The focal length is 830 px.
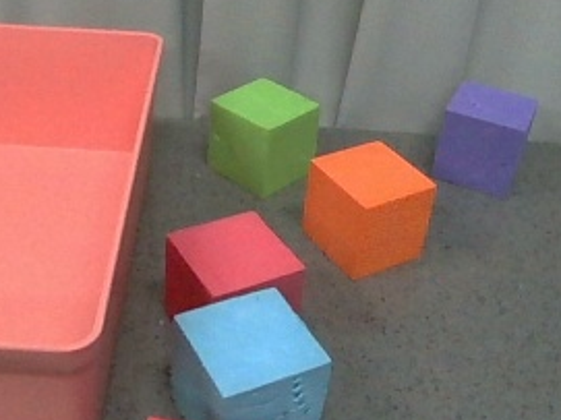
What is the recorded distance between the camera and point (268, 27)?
0.67 metres

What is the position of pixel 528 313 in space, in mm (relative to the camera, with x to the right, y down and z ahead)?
(160, 67, 548)

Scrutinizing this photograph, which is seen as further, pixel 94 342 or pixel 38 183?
pixel 38 183

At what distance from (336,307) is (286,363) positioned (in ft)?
0.44

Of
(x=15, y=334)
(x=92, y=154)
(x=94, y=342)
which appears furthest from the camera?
(x=92, y=154)

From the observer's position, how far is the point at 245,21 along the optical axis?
0.66 m

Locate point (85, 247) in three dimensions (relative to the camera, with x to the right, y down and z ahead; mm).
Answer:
(-133, 25, 555)

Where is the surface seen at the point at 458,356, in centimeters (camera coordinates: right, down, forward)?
(10.6, 8.8, 50.7)

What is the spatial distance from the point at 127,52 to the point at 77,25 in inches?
3.54

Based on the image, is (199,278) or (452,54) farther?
(452,54)

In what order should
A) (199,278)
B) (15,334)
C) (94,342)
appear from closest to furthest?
(94,342), (199,278), (15,334)

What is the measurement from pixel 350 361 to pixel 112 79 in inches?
11.19

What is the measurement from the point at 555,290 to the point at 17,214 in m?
0.38

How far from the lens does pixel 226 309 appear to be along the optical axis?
1.414ft

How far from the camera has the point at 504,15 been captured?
68.3cm

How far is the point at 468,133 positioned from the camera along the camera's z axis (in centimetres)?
64.3

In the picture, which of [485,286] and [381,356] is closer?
[381,356]

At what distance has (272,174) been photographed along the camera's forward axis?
0.62 m

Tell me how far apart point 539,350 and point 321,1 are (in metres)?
0.32

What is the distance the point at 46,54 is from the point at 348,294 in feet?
0.94

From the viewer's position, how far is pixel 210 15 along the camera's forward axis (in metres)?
0.66

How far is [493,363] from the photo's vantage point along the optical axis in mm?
505

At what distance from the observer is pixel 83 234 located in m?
0.57
